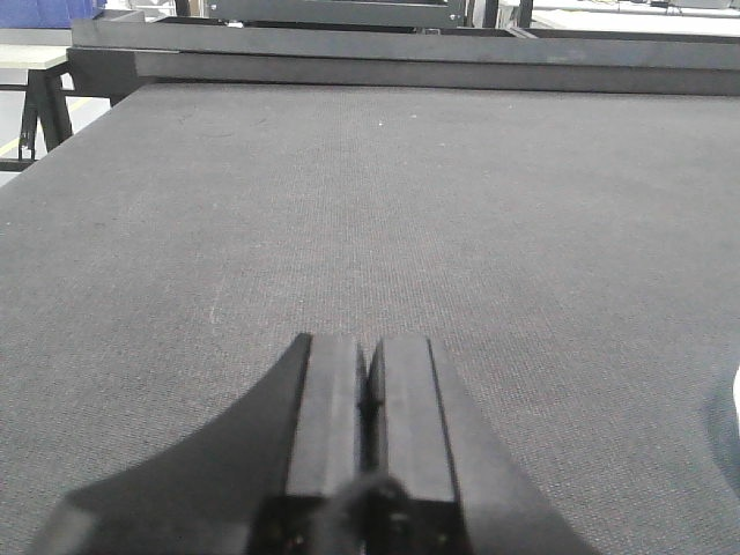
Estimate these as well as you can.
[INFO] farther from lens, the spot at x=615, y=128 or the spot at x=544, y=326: the spot at x=615, y=128
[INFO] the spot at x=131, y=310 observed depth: 13.8 in
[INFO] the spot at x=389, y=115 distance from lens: 30.5 in
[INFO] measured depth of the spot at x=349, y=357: 4.0 in
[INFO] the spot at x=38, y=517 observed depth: 9.1 in
